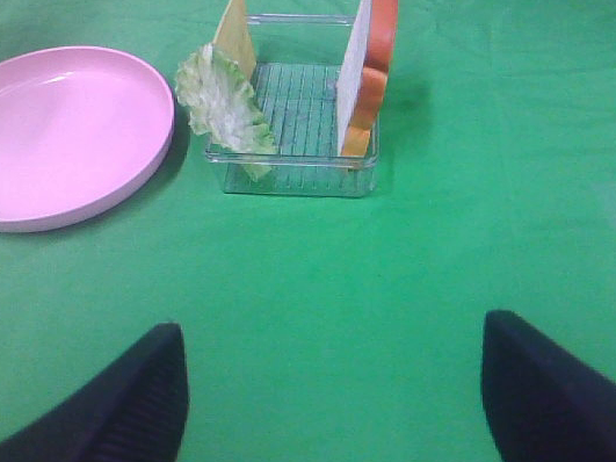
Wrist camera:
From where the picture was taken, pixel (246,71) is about 21 inches away.
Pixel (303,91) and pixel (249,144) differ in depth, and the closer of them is pixel (249,144).
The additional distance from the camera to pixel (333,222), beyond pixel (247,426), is 4 inches.
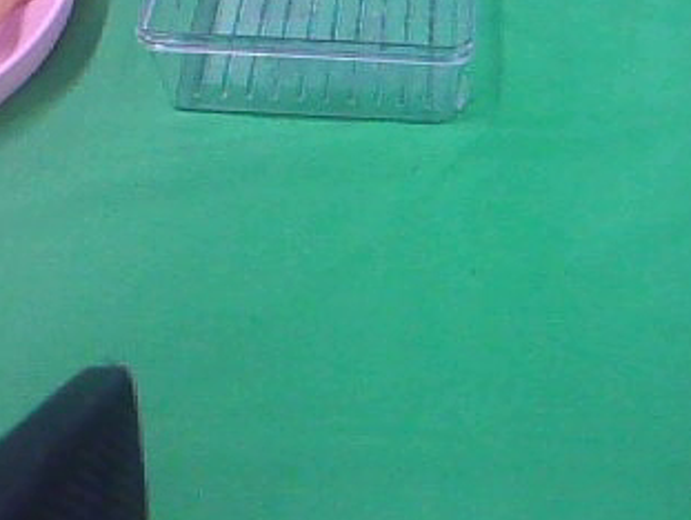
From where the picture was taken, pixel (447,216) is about 17 inches away.
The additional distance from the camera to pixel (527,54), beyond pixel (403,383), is 3 inches.
